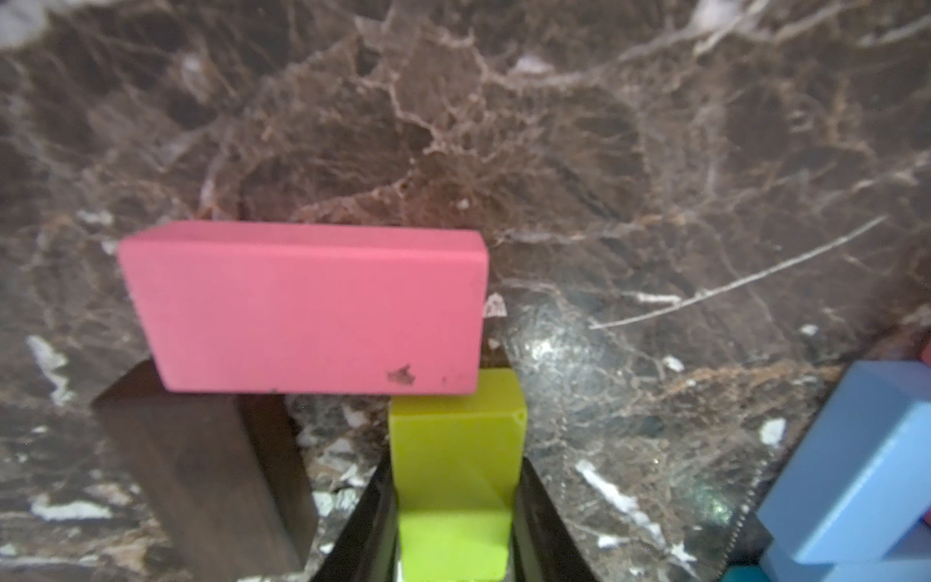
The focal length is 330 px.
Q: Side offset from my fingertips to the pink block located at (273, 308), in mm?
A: 29 millimetres left.
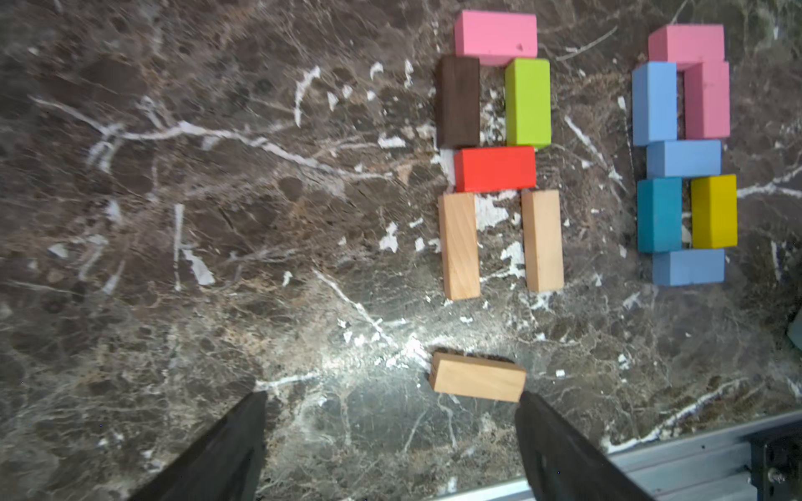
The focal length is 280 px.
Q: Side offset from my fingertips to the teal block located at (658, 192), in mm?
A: 228 millimetres right.
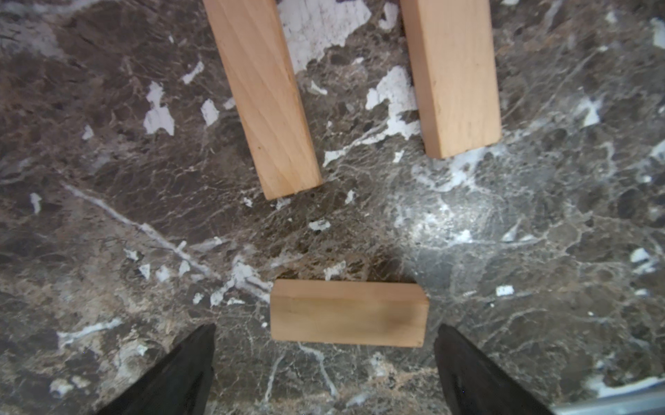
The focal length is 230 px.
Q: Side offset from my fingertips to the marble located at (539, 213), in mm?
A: 102 millimetres right.
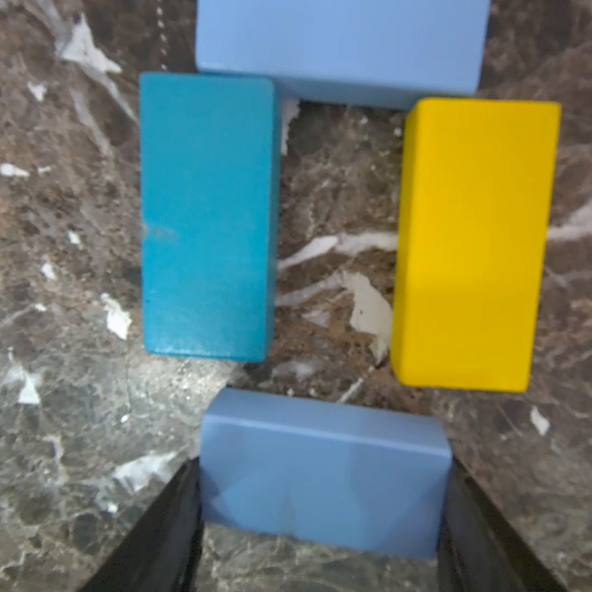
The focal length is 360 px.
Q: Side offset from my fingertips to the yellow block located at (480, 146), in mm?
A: 35 millimetres right.
